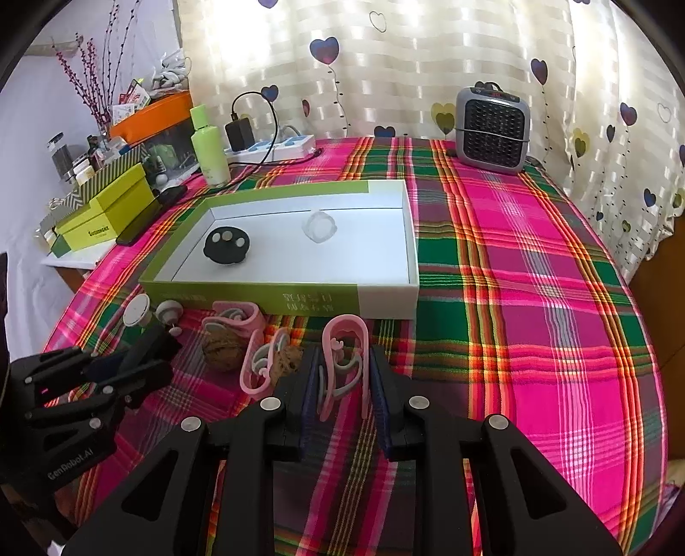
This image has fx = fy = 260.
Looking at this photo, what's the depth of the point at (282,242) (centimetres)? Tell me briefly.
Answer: The depth is 25.5 cm.
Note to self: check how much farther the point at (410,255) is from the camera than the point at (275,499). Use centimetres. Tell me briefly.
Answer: Just about 9.6 cm.
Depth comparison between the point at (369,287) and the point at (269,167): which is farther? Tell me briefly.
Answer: The point at (269,167), it's more distant.
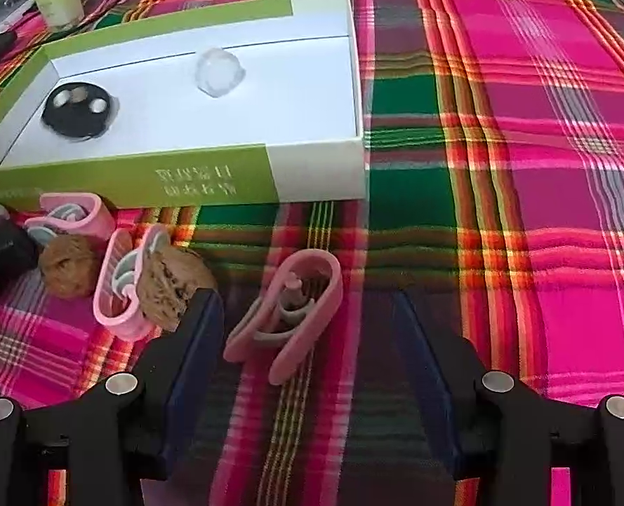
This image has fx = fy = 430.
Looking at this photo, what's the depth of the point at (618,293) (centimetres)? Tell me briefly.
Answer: The depth is 14.2 cm.
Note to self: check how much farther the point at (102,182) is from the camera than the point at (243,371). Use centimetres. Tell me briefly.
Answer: Just about 3.2 cm.
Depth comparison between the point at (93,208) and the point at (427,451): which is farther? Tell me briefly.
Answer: The point at (93,208), it's more distant.
